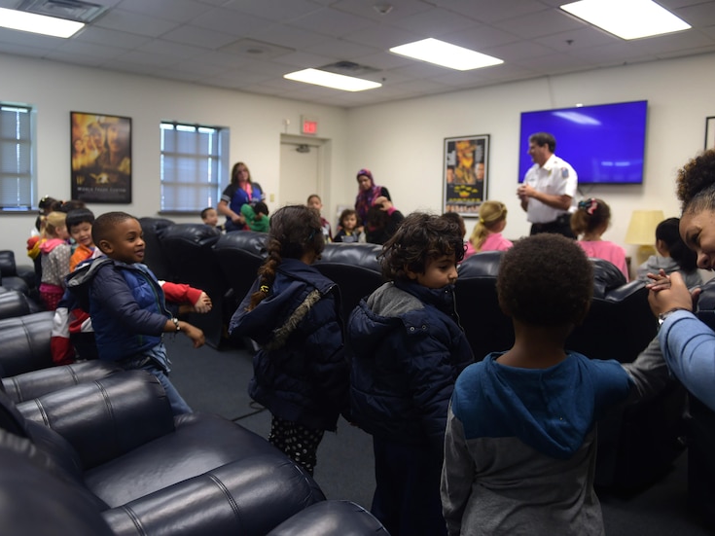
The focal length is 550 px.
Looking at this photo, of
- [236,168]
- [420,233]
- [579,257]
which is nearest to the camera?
[579,257]

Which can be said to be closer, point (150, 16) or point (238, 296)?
point (238, 296)

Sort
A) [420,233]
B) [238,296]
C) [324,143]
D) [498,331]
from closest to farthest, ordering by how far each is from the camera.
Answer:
[420,233], [498,331], [238,296], [324,143]

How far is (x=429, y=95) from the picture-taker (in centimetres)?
790

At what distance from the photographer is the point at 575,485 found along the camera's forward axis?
1010 millimetres

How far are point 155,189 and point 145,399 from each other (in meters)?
6.13

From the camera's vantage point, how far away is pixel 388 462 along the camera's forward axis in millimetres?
1562

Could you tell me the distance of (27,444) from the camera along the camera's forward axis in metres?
0.57

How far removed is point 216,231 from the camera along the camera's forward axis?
14.0 ft

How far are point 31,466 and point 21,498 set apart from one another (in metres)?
0.07

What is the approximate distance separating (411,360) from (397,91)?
693 cm

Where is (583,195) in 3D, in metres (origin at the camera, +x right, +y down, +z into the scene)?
(2.60, -0.84, 6.32)

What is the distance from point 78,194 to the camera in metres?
6.76

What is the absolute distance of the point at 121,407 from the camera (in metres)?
1.71

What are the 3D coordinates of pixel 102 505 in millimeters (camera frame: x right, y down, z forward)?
(-589, 549, 1297)

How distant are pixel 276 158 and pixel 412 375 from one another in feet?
24.5

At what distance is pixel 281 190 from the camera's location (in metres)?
8.89

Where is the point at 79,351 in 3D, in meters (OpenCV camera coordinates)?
(-1.25, 0.37, 2.51)

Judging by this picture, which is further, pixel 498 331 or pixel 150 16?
pixel 150 16

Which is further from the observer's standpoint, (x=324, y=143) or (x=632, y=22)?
(x=324, y=143)

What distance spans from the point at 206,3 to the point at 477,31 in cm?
236

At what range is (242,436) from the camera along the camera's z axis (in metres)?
1.72

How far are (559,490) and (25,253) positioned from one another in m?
7.01
